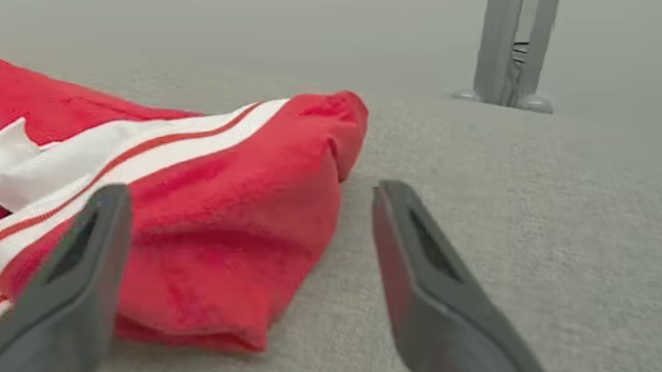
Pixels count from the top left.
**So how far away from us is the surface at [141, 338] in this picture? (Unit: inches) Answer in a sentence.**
The distance from the camera to the surface at [141, 338] is 8.4 inches.

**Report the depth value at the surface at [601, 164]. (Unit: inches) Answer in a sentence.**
Relative to the camera, the surface at [601, 164] sits at a depth of 13.4 inches.

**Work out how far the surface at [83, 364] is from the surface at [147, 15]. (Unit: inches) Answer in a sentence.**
The actual distance between the surface at [83, 364] and the surface at [147, 15] is close to 29.4 inches.

